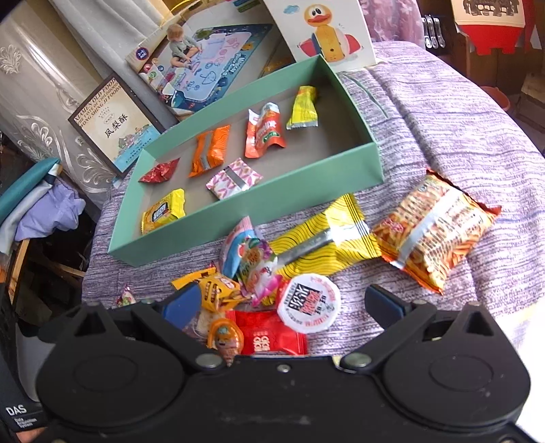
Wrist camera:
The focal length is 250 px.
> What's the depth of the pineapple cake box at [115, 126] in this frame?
48.0 centimeters
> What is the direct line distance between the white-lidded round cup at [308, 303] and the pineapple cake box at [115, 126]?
59.0 centimeters
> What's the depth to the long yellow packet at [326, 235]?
20.6 centimeters
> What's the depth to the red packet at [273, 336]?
19.8 centimeters
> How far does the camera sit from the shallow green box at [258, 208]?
25.8 centimeters
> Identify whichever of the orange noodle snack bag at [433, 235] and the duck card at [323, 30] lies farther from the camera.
The duck card
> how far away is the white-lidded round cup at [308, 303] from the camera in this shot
19.1 centimeters
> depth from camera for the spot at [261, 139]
33.7 centimeters
